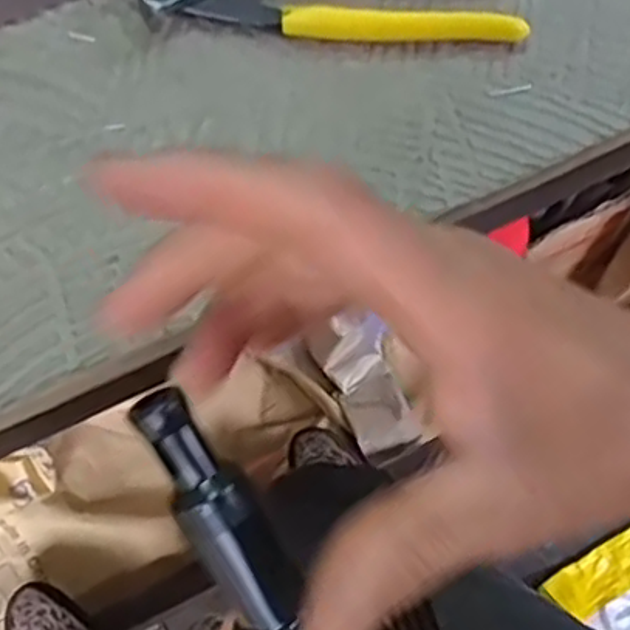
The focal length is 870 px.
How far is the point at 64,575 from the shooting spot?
94.4cm

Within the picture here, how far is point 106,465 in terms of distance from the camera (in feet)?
3.238

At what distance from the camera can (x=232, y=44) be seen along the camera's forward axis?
37.9 cm

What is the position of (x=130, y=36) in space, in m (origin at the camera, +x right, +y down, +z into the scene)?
(-0.080, -0.120, 0.379)

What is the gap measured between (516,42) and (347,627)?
299 millimetres

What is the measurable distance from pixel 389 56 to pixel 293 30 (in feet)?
0.141

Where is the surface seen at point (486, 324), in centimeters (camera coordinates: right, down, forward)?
(3.4, 0.2, 17.1)

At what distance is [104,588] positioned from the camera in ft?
3.121

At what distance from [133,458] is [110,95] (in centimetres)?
69.7

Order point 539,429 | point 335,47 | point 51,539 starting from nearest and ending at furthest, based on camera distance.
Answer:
point 539,429 → point 335,47 → point 51,539

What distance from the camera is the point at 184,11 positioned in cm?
38.2

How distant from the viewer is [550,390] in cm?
17.6

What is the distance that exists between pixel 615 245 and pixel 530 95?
2.710 feet

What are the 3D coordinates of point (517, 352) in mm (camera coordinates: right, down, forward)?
(41, 7, 174)

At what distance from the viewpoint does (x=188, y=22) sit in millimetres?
384

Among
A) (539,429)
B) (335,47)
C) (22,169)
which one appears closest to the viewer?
(539,429)

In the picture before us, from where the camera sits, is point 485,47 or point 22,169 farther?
point 485,47

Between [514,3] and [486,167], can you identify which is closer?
[486,167]

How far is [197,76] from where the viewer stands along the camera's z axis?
36.9cm

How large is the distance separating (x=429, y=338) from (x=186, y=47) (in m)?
0.253

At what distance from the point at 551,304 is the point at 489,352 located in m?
0.018

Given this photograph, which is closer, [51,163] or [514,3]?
[51,163]

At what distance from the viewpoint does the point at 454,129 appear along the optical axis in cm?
36.3
